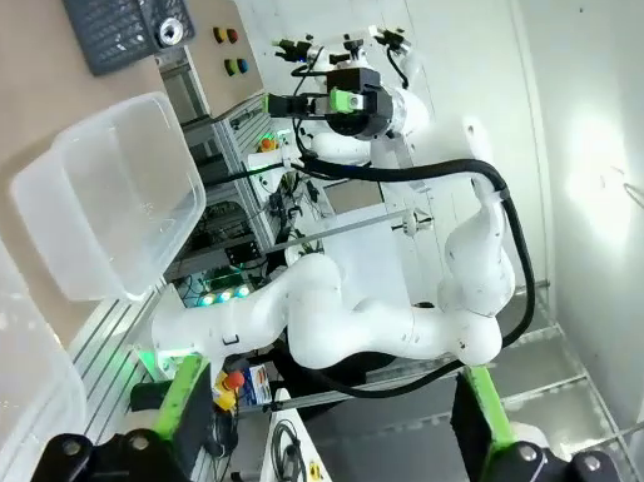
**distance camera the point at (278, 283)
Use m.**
0.917 m

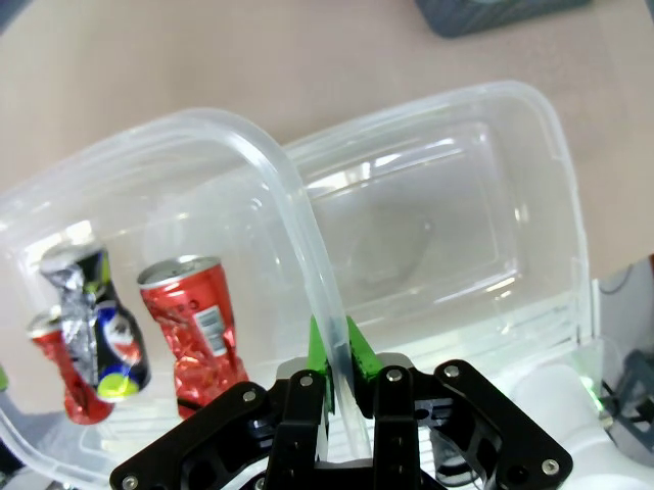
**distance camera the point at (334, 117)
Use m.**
0.327 m

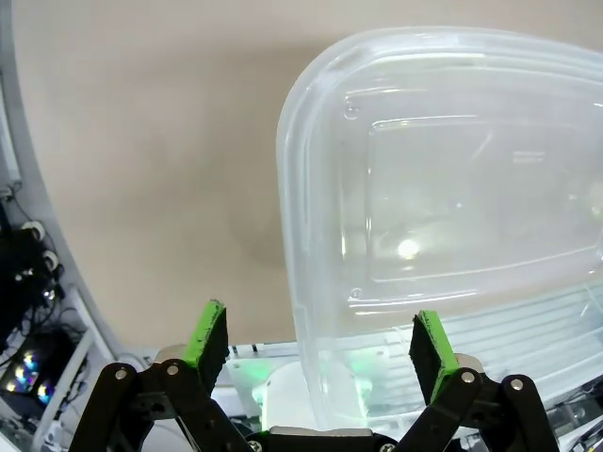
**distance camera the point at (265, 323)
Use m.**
0.258 m

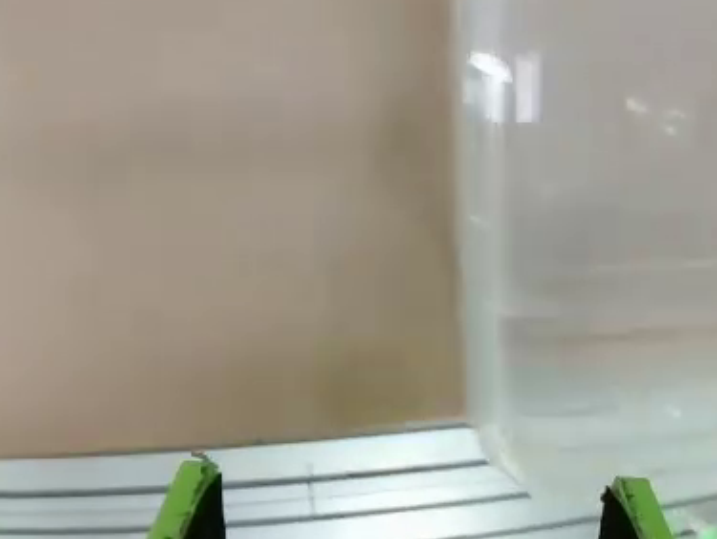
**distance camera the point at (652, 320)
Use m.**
0.279 m

